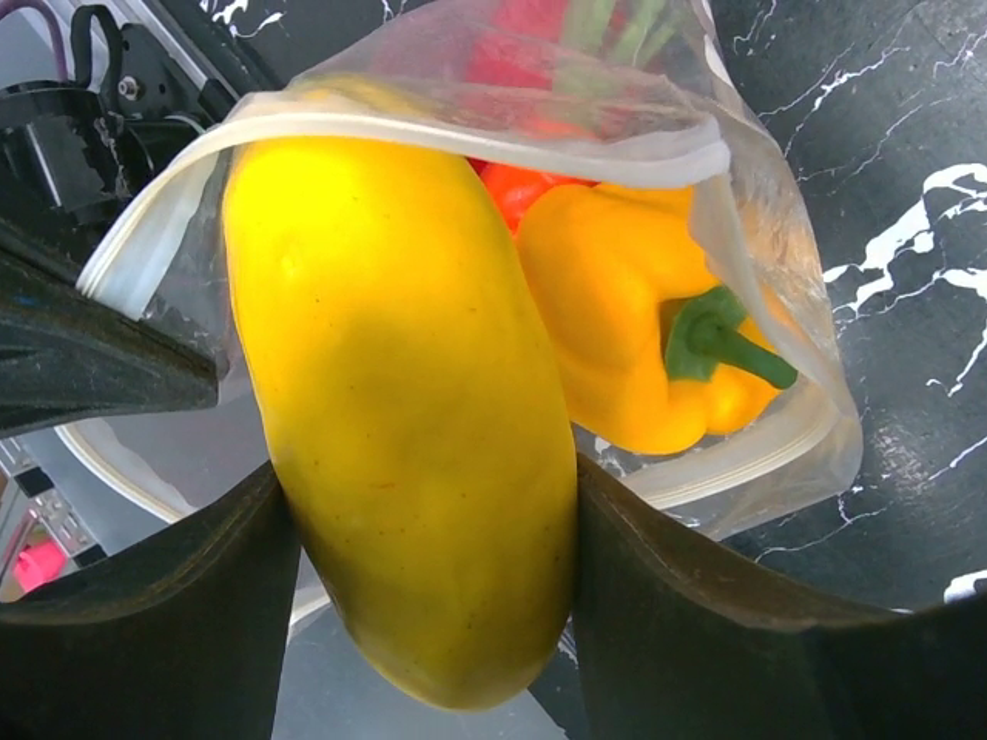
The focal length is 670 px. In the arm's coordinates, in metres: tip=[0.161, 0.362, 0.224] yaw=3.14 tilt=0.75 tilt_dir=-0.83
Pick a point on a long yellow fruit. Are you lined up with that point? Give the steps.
Long yellow fruit: pixel (406, 401)
Going straight down, the gripper lands at: (433, 462)
Offset right in the image ≈ 0.018 m (as if seen from straight overhead; perspective puts the point's pixel left of the landing spot)
Offset up in the image ≈ 0.030 m
Image right, in the arm's axes = (cos(yaw), sin(yaw)) = (cos(3.14), sin(3.14)) = (-1.000, 0.002)
Image up, in the arm's axes = (-sin(yaw), cos(yaw)) = (-0.002, -1.000)
Move = offset right · image right + offset up · image up = 0.018 · (-1.000, 0.002) + 0.030 · (-0.002, -1.000) = (-0.018, -0.030) m
Goal = tip + move = (0.161, 0.362) + (-0.018, -0.030) = (0.143, 0.332) m
Length of the move = √((-0.018)² + (-0.030)²) = 0.035 m
Lined up (within 0.02 m)? 0.035 ≥ 0.02, so no
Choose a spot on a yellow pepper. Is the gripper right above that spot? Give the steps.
Yellow pepper: pixel (643, 332)
Going straight down, the gripper lands at: (433, 462)
Offset right in the image ≈ 0.031 m
Offset up in the image ≈ 0.022 m
Image right, in the arm's axes = (cos(yaw), sin(yaw)) = (cos(3.14), sin(3.14)) = (-1.000, 0.002)
Image up, in the arm's axes = (-sin(yaw), cos(yaw)) = (-0.002, -1.000)
Move = offset right · image right + offset up · image up = 0.031 · (-1.000, 0.002) + 0.022 · (-0.002, -1.000) = (-0.031, -0.022) m
Goal = tip + move = (0.161, 0.362) + (-0.031, -0.022) = (0.130, 0.340) m
Length of the move = √((-0.031)² + (-0.022)²) = 0.038 m
Lined up (within 0.02 m)? 0.038 ≥ 0.02, so no
